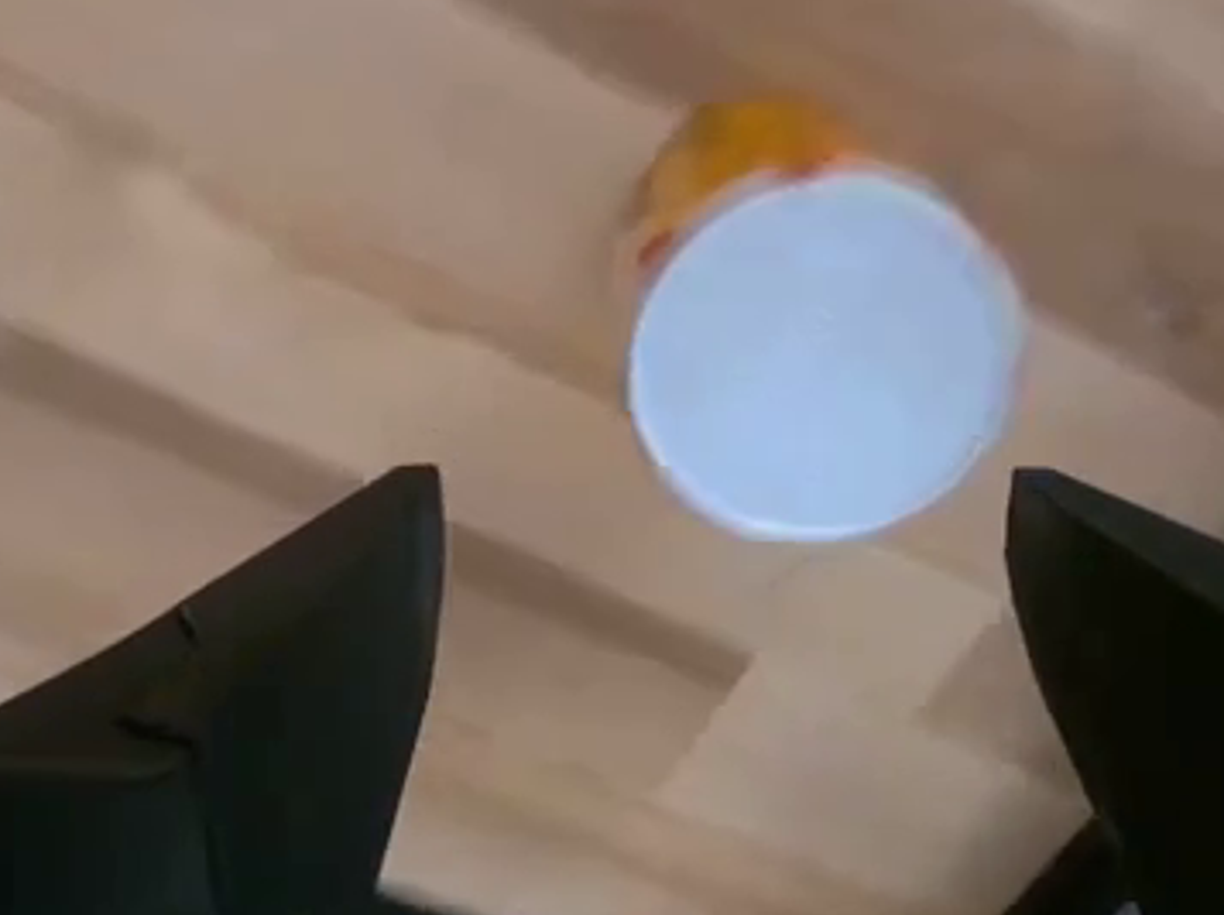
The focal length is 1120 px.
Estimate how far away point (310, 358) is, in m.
0.21
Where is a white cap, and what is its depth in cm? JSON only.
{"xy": [828, 334], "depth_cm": 12.8}
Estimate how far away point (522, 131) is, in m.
0.19
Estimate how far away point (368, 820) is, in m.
0.08
